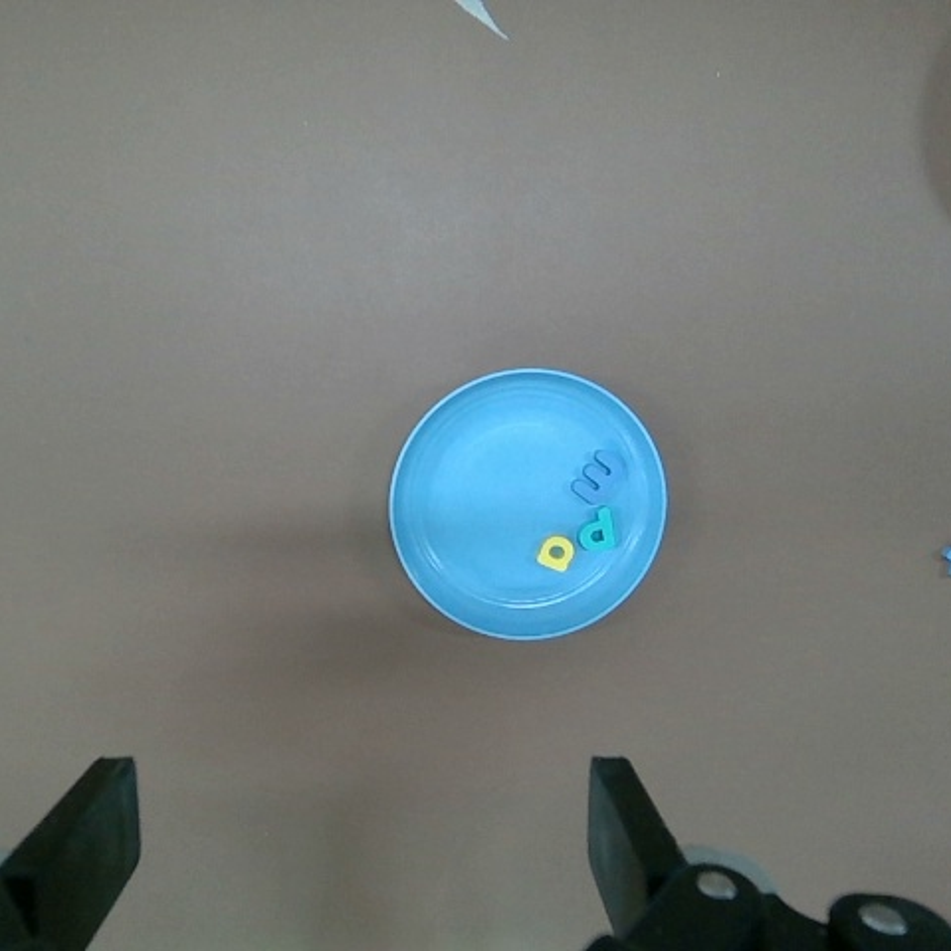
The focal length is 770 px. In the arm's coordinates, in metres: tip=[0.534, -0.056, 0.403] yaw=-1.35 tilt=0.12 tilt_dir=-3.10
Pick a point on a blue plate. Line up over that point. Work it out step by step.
Blue plate: at (529, 460)
Spot straight below the gripper: (411, 462)
Error right in the image ≈ 0.085 m
Error up in the image ≈ -0.003 m
Image right, in the arm's axes = (cos(yaw), sin(yaw)) = (cos(-1.35), sin(-1.35)) = (0.219, -0.976)
Image up, in the arm's axes = (-sin(yaw), cos(yaw)) = (0.976, 0.219)
Move = error right * image right + error up * image up = 0.085 * (0.219, -0.976) + (-0.003) * (0.976, 0.219) = (0.016, -0.084) m
Target = tip + move = (0.534, -0.056) + (0.016, -0.084) = (0.550, -0.140) m
Distance to move = sqrt(0.016^2 + (-0.084)^2) = 0.086 m
Lined up before the move (within 0.02 m)? 0.086 >= 0.02, so no
